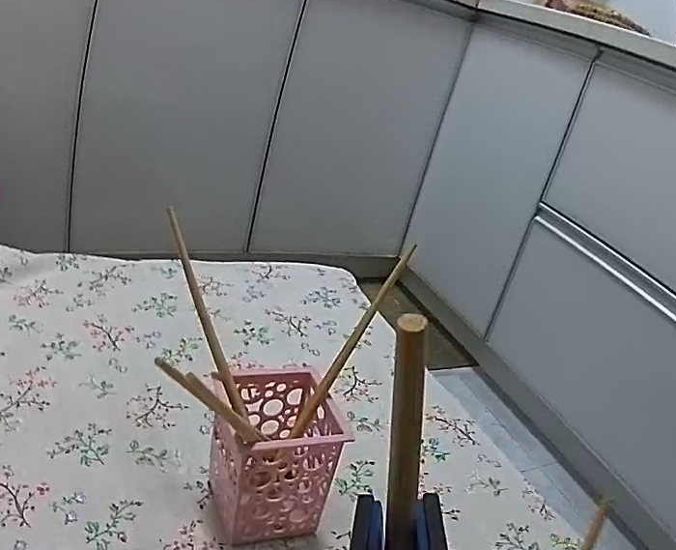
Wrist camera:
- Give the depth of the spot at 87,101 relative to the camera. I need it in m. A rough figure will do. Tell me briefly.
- Approximately 1.02 metres.
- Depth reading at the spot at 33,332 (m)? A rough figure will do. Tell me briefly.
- Approximately 0.52 metres.
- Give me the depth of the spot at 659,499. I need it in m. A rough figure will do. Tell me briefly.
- Looks like 0.81 metres.
